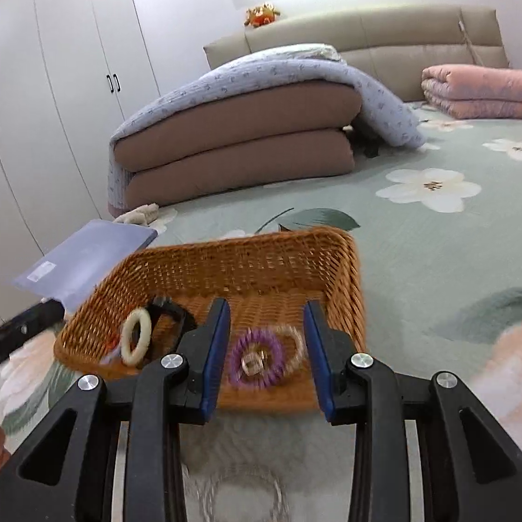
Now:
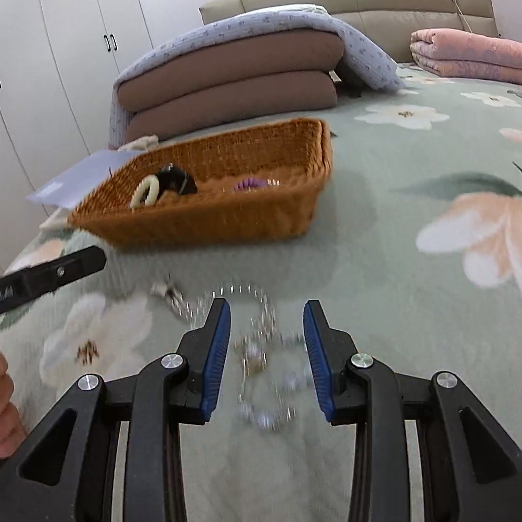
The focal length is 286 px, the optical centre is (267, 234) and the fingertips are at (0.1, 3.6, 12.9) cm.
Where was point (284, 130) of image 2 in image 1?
[301, 244]
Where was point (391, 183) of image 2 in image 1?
[427, 314]
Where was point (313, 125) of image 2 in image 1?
[337, 243]
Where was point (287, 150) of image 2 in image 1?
[304, 268]
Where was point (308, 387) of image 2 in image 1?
out of view
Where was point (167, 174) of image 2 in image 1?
[160, 308]
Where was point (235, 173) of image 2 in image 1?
[243, 293]
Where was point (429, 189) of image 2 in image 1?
[469, 327]
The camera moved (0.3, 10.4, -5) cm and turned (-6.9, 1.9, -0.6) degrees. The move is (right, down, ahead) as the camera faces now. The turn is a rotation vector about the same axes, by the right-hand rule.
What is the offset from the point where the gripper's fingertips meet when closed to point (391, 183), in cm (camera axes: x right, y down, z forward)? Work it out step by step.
In image 1: (427, 314)
Lens distortion: too large to triangulate
Depth by eye ≈ 28.6 cm
Right of the camera ≈ 13.5 cm
Down from the camera ≈ -5.6 cm
Offset = (right, down, depth) - fingertips = (13.5, -5.6, 28.6) - (0.1, 3.6, 12.9) = (13.4, -9.2, 15.7) cm
Between the fingers? no
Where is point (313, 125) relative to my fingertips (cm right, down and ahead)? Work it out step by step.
In image 1: (337, 243)
Lens distortion: too large to triangulate
Depth by eye ≈ 31.6 cm
Right of the camera ≈ 5.5 cm
Down from the camera ≈ -12.8 cm
Offset = (right, down, depth) - fingertips = (5.5, -12.8, 31.6) - (0.1, 3.6, 12.9) = (5.4, -16.4, 18.7) cm
Between the fingers? no
